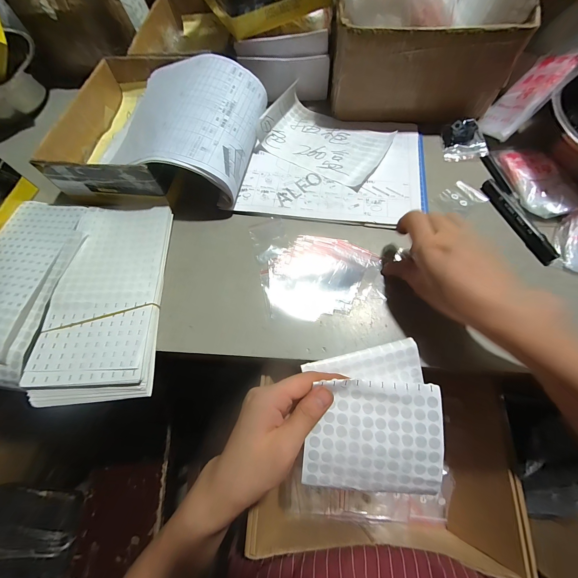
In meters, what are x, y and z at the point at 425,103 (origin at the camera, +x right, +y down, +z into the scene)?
(0.220, -0.299, 0.409)

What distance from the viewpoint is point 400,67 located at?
36.5 cm

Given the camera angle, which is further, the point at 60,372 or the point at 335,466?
the point at 60,372

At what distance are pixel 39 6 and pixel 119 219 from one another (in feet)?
1.422

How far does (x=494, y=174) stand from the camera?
14.52 inches

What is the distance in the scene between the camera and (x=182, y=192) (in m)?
0.381

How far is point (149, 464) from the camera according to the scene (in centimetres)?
51.0

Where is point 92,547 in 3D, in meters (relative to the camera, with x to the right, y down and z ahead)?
(-0.356, 0.467, 0.458)

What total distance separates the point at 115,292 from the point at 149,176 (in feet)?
0.510

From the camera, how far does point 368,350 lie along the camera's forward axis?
263 millimetres

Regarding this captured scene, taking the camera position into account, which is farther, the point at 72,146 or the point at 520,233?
the point at 72,146

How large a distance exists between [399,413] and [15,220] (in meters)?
0.578

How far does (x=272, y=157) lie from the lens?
1.354 ft

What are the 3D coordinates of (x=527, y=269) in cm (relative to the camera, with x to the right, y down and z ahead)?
(29.6, -2.4, 31.5)

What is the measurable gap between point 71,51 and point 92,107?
20.0 centimetres

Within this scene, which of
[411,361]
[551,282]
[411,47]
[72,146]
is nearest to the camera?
[411,361]

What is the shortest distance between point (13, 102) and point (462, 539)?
3.218 ft

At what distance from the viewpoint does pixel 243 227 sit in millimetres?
364

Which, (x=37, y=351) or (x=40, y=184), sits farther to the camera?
(x=40, y=184)

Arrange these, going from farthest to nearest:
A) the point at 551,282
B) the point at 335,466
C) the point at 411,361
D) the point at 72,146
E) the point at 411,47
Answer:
the point at 72,146 → the point at 411,47 → the point at 551,282 → the point at 411,361 → the point at 335,466

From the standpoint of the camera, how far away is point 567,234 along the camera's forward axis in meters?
0.326

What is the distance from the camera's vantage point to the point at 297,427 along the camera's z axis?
210mm

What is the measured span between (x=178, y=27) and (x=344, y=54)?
1.563 ft
